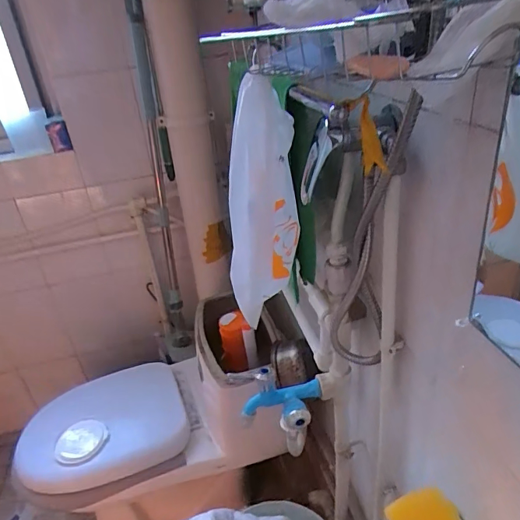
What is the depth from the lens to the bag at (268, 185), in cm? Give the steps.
Edge pixels: (248, 71), (255, 329)
True size across the line of sight ≈ 30.6 cm
Size in pixels = sqrt((255 - 248)^2 + (329 - 71)^2) = 258 px
Focal length ≈ 440 px
Distance = focal length * true size / size in pixels = 440 * 30.6 / 258 = 52.2 cm
